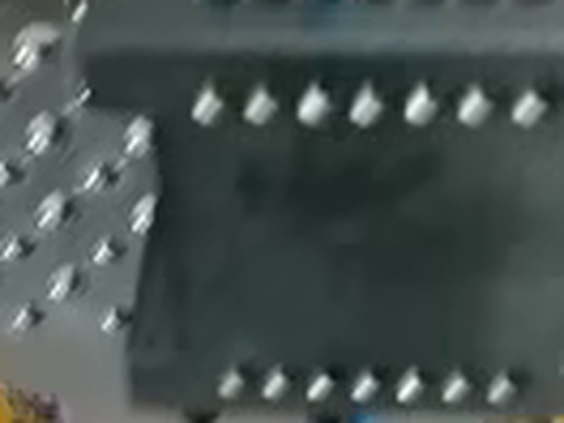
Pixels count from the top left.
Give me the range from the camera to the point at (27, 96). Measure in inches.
Approximately 10 inches.
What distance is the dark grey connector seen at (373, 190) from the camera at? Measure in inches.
It's 4 inches away.
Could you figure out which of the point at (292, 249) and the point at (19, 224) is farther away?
Probably the point at (19, 224).
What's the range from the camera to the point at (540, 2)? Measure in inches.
4 inches, roughly.
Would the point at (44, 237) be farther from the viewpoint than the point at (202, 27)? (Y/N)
Y
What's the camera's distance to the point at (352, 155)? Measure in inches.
I'd say 4 inches.
